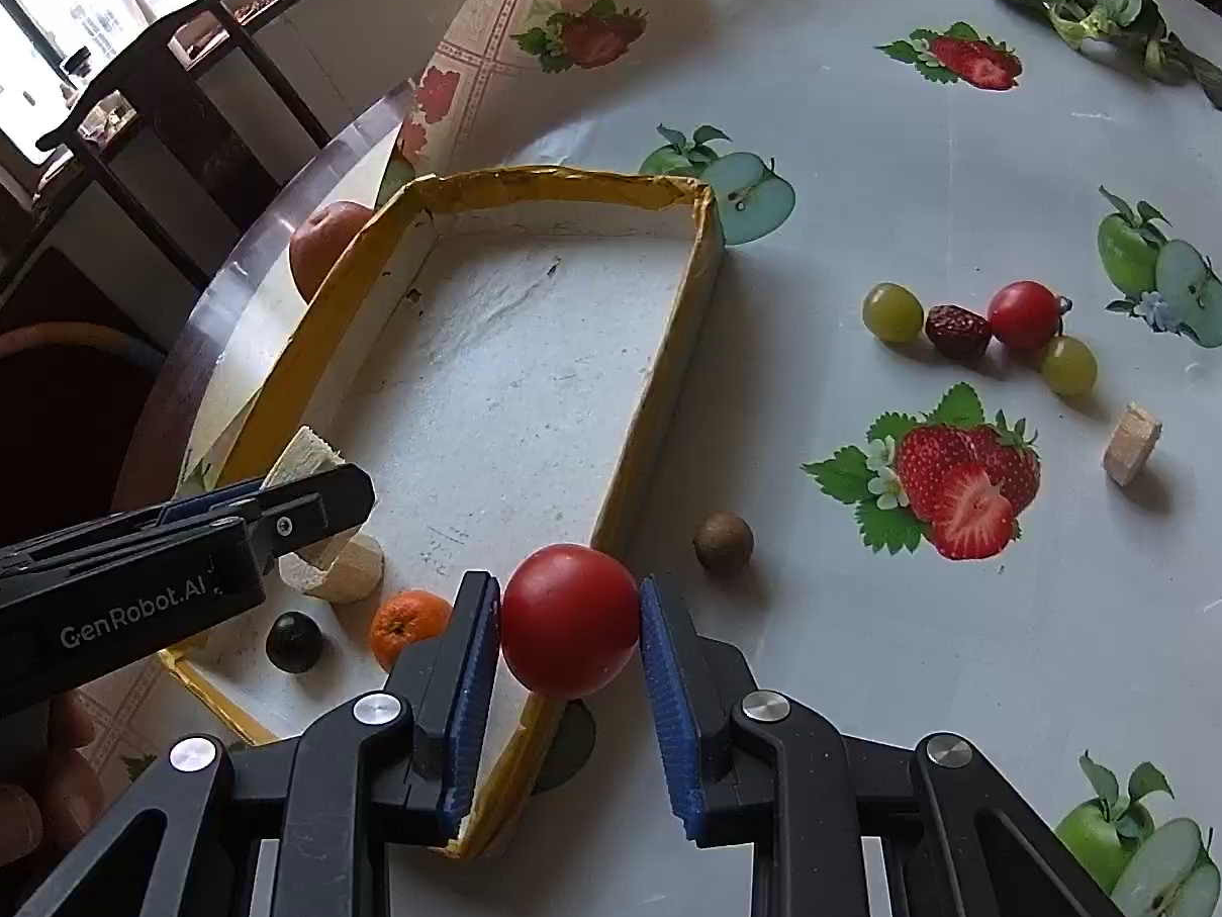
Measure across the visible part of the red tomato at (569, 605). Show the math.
Physical span ≈ 3.2 cm
Endpoints: (569, 544), (569, 699)
Span in the image = 699 - 544 = 155 px
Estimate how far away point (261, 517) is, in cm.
14.6
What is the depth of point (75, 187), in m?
0.797
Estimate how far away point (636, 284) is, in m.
0.295
